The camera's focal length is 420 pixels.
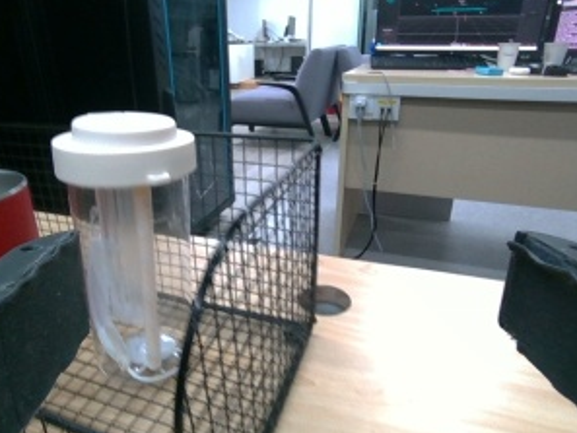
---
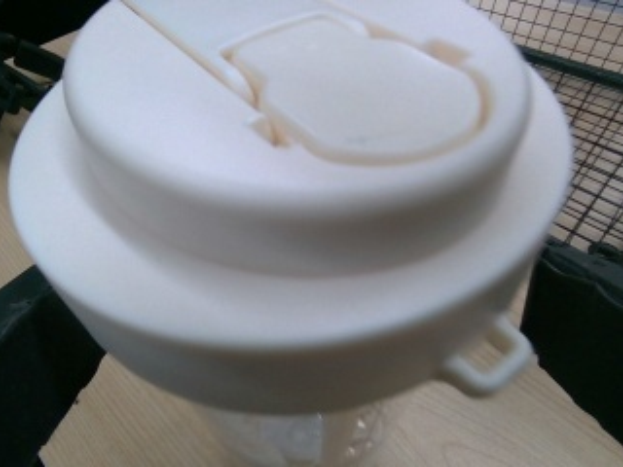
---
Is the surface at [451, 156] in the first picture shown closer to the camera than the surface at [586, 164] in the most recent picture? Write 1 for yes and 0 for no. 0
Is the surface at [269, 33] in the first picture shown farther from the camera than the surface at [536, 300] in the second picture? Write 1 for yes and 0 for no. 1
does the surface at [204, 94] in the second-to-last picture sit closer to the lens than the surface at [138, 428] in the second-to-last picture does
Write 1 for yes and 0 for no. 0
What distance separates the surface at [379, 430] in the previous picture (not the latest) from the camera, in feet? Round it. About 1 foot.
